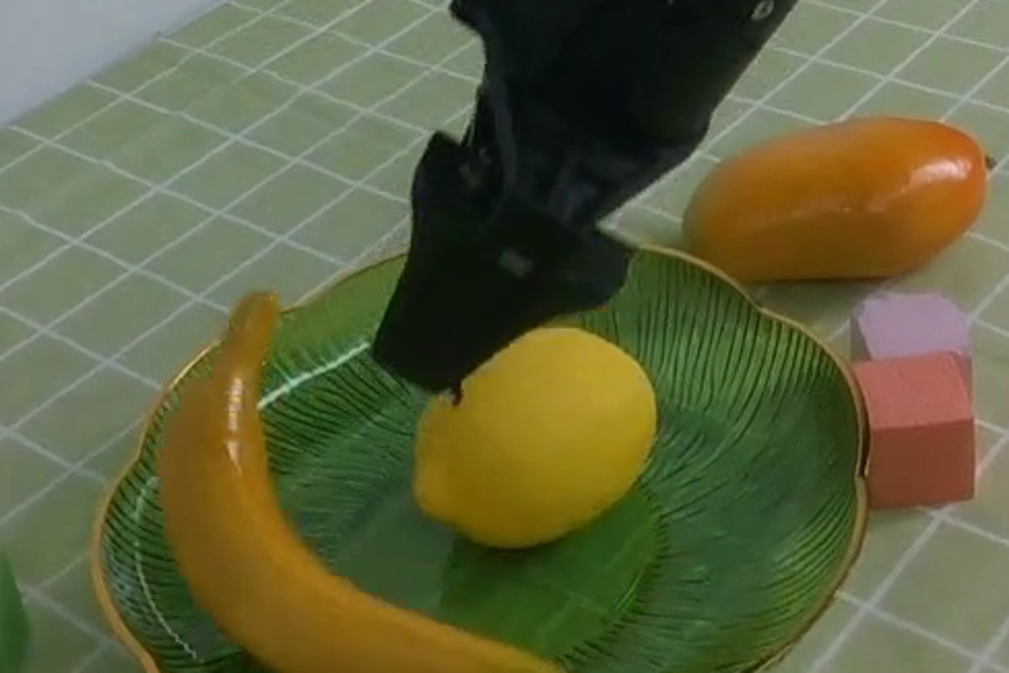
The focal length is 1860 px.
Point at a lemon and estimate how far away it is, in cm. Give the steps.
Location: (533, 451)
Endpoints: (434, 517), (640, 366)
Size in the image = √((640 − 434)² + (517 − 366)²) = 255 px
True size ≈ 7.9 cm
Depth = focal length × true size ÷ size in the image = 1860 × 7.9 ÷ 255 = 57.6 cm
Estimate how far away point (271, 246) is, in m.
0.737
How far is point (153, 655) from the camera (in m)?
0.541
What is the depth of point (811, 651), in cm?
54.0
